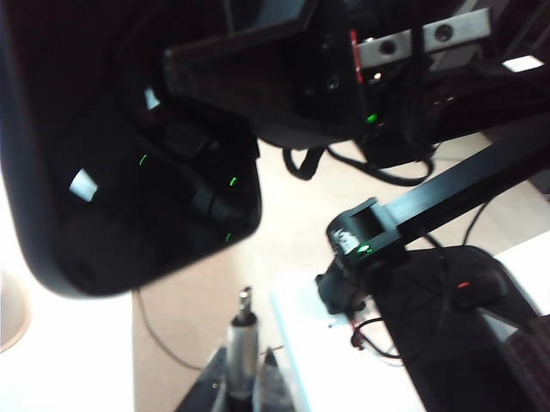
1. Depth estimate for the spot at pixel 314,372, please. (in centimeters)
43.0 centimeters
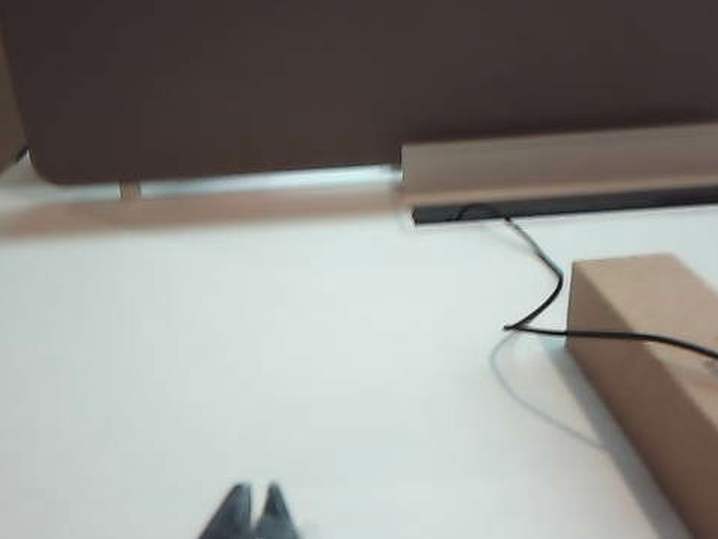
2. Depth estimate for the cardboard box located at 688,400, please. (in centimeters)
33.7 centimeters
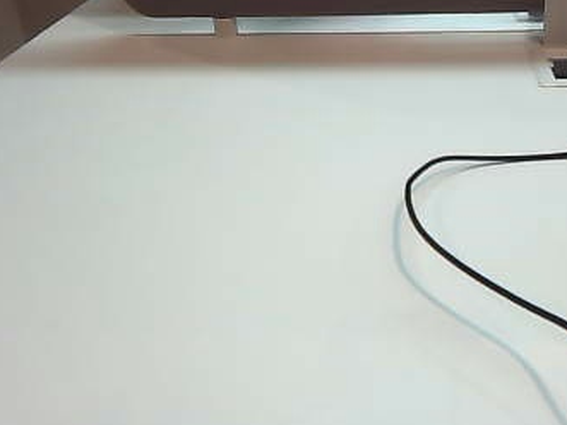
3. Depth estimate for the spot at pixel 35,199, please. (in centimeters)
52.7 centimeters
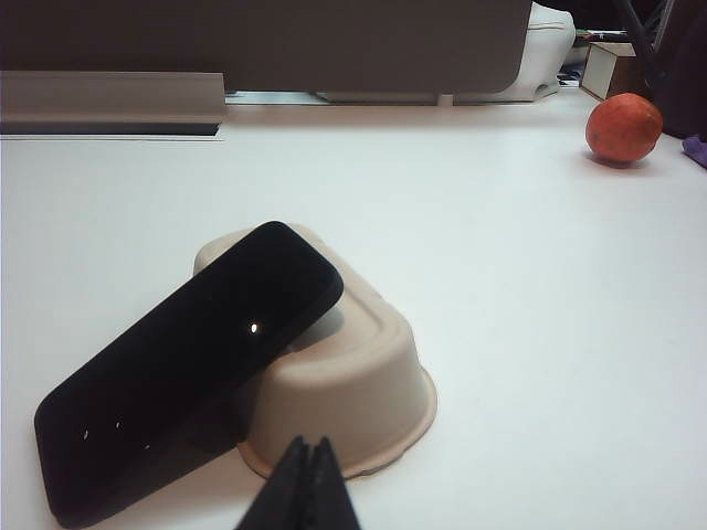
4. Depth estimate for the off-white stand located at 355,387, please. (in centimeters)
24.0 centimeters
